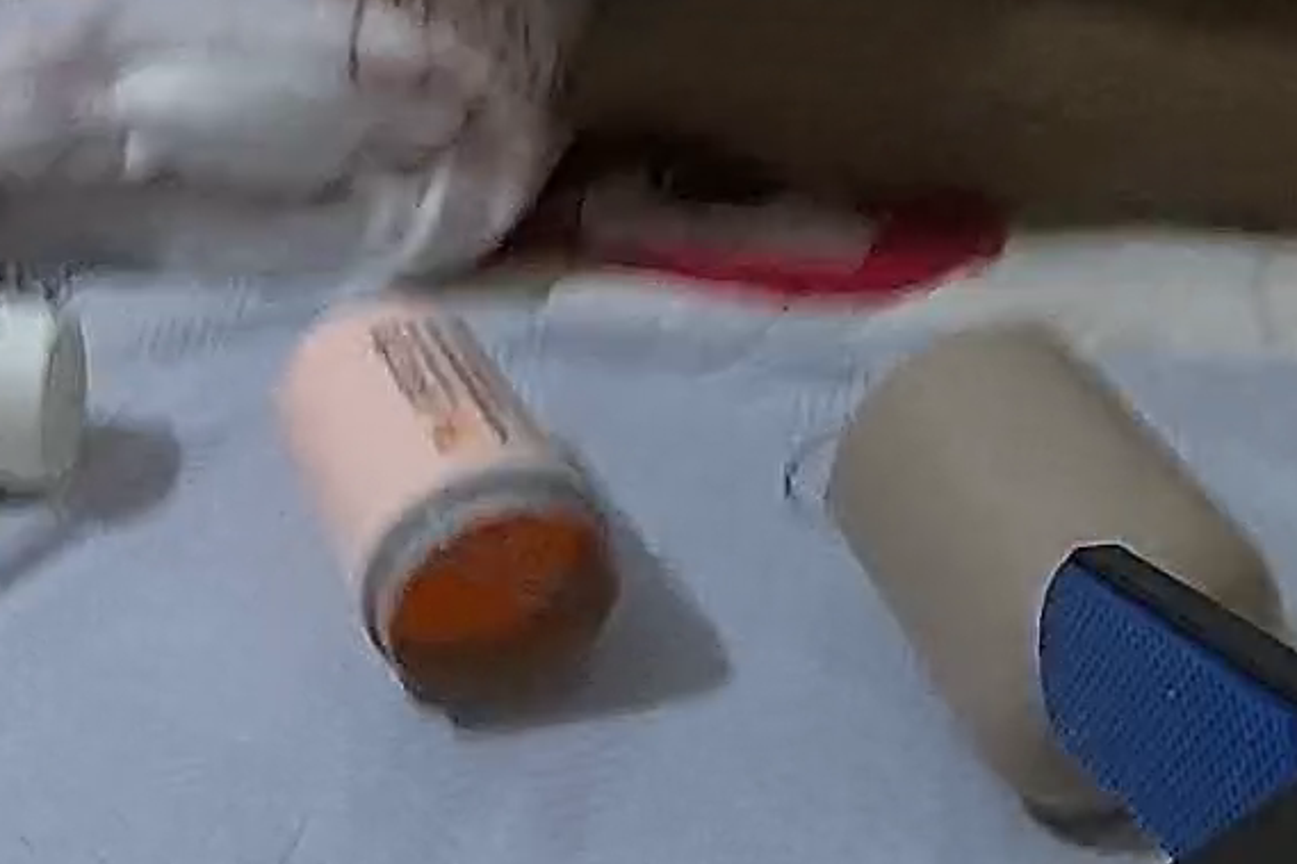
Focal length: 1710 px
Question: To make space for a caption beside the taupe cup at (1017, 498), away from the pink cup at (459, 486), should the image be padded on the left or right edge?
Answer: right

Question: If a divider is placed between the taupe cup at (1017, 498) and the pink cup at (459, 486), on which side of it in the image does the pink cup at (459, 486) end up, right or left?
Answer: left

